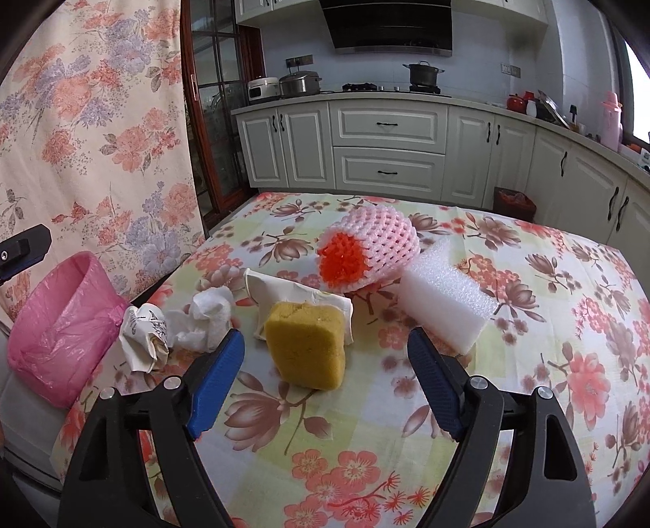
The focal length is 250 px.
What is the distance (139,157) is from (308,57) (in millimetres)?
1920

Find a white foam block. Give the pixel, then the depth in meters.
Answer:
[443, 301], 0.169 meters

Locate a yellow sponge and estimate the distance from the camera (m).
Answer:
(307, 345), 0.151 m

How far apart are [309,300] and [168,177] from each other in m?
0.605

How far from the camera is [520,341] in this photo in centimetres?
17.8

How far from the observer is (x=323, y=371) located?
157mm

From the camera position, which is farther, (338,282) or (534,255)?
(534,255)

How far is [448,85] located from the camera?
1343 millimetres

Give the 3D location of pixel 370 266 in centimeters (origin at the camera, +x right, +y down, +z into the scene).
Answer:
(3.3, -0.1, 18.3)

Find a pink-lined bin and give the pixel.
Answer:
(57, 329)

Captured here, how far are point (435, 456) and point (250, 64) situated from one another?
2.628 m

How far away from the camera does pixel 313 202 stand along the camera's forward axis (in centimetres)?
42.6

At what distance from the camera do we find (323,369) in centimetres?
15.6

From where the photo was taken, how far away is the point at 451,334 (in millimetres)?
174

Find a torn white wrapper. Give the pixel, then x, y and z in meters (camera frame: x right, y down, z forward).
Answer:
(297, 291), at (-0.022, 0.017, 0.190)

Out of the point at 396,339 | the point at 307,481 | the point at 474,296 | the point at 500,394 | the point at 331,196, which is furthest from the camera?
the point at 331,196

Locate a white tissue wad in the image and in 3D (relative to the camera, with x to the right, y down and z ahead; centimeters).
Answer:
[207, 315], at (-9.8, 3.9, 18.7)

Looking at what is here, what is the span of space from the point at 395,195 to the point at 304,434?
1649 millimetres

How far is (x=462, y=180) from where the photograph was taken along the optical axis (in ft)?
4.436

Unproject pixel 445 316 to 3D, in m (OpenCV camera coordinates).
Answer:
(0.088, 0.036, 0.168)

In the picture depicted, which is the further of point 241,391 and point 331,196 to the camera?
point 331,196

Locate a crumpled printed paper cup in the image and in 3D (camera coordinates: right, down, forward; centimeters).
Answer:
(143, 340), at (-15.4, 6.1, 16.4)

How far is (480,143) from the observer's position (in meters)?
1.159
